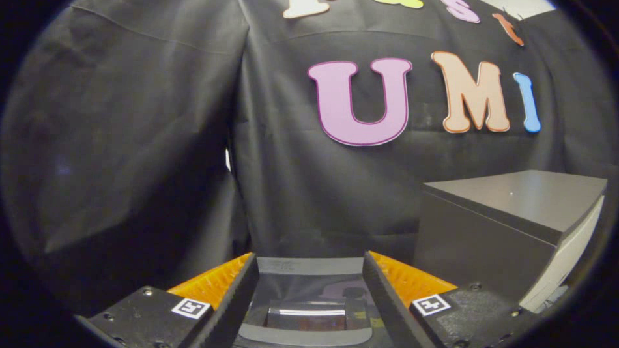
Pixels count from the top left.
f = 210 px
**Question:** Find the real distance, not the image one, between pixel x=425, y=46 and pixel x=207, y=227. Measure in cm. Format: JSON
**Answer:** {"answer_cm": 85}

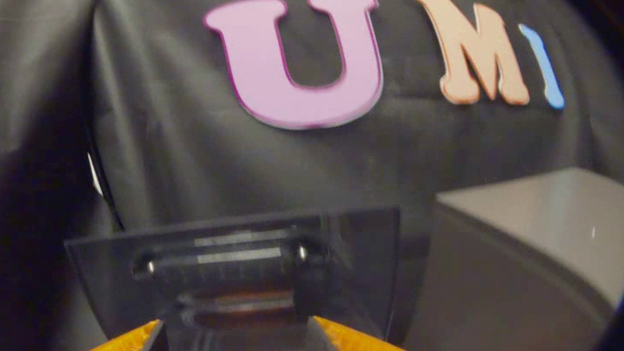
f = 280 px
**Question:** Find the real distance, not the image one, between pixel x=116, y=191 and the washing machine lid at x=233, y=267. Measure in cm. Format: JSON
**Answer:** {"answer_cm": 36}

